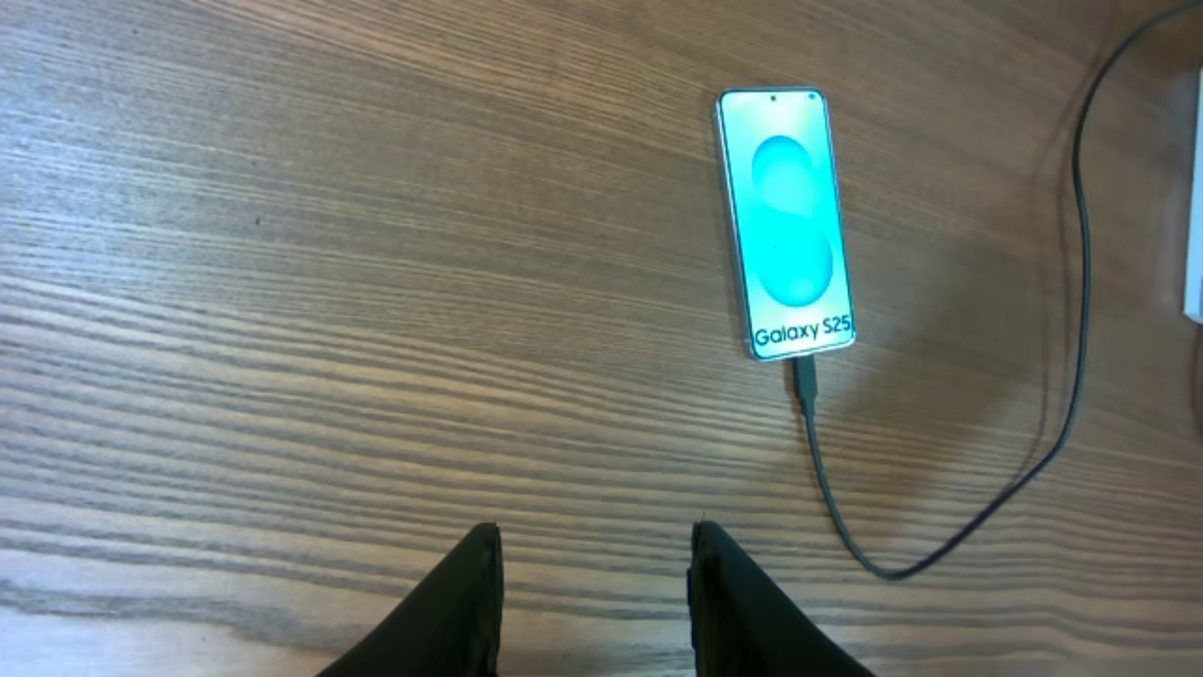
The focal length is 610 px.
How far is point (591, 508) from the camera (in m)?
0.300
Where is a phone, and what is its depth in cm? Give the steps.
Position in the image: (775, 123)
Opposite edges: (768, 88), (804, 355)
Span in the image = sqrt((804 - 768)^2 + (355 - 88)^2) = 269 px
Actual span ≈ 14.7 cm
Distance = focal length * actual span / span in the image = 610 * 14.7 / 269 = 33.3 cm
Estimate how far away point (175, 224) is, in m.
0.242
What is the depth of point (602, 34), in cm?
30.7
